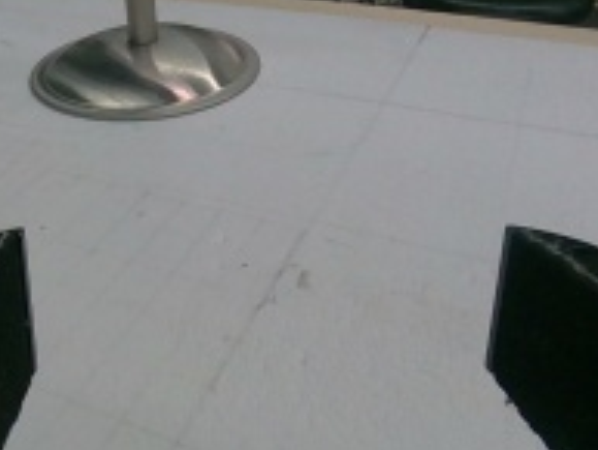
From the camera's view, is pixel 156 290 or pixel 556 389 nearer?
pixel 556 389

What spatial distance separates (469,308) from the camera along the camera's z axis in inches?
10.23

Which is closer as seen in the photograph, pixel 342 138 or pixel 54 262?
pixel 54 262

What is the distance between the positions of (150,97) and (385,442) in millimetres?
249

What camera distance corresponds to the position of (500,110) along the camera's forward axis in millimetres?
391

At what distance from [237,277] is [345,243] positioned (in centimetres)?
5.0

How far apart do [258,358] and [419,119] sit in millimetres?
196

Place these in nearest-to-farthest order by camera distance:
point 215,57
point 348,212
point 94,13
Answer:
point 348,212 → point 215,57 → point 94,13

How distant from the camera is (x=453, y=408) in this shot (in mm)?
222

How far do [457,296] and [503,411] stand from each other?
0.176 ft

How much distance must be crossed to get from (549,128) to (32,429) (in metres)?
0.299

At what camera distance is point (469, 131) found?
1.216 ft

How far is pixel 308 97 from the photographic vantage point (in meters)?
0.399

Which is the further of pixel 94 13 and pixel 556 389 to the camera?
pixel 94 13

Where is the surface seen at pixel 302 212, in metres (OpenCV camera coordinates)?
(0.000, -0.005, 0.306)

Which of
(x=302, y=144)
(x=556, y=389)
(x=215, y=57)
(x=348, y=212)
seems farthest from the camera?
(x=215, y=57)

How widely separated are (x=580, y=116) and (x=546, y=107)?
0.018m

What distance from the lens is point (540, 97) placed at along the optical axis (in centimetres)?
40.6

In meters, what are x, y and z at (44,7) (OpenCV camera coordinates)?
(-0.207, -0.178, 0.530)

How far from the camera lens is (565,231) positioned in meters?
0.302

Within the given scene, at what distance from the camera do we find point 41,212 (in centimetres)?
29.8

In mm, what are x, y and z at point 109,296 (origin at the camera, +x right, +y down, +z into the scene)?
(-73, 28, 254)

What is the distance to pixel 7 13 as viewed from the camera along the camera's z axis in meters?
0.516
